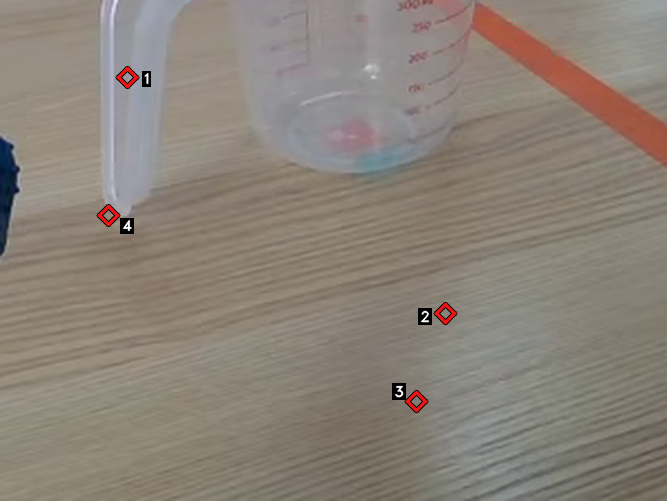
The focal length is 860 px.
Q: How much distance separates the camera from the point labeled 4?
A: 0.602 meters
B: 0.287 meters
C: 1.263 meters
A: B: 0.287 meters
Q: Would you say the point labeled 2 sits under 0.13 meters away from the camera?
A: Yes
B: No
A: B: No
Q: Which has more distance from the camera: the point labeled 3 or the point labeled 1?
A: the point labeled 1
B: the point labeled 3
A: A: the point labeled 1
